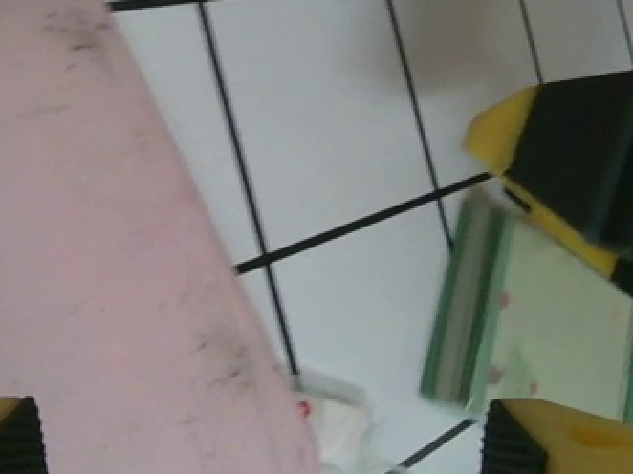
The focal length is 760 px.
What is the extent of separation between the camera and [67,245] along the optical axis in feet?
0.644

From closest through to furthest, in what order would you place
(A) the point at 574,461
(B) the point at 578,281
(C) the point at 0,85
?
(A) the point at 574,461, (C) the point at 0,85, (B) the point at 578,281

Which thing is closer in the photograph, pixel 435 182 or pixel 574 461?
pixel 574 461

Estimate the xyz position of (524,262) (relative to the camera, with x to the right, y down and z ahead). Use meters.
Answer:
(0.100, 0.012, 0.378)

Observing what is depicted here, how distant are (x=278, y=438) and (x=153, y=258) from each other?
2.72 inches

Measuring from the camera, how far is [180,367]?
21.3cm

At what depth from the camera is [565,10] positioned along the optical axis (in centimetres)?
42.2

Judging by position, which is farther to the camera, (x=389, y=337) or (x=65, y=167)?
(x=389, y=337)

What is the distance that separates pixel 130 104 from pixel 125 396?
0.082 meters

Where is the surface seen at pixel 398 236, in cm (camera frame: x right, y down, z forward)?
(3.4, -0.1, 32.8)

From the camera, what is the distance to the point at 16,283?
18.7cm

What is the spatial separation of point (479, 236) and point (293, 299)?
10.8cm

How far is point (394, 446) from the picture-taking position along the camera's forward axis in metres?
0.320

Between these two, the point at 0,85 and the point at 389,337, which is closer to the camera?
the point at 0,85

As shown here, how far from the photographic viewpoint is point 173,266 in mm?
215

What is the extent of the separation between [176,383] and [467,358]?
6.48 inches

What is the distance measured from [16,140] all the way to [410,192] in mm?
186

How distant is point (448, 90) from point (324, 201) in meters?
0.096

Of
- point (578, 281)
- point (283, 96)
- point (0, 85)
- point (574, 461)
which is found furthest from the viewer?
point (578, 281)

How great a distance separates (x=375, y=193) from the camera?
32.1cm

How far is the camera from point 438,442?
13.26 inches

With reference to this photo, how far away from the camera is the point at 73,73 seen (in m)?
0.202

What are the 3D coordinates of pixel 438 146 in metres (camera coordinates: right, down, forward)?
(0.055, -0.042, 0.347)
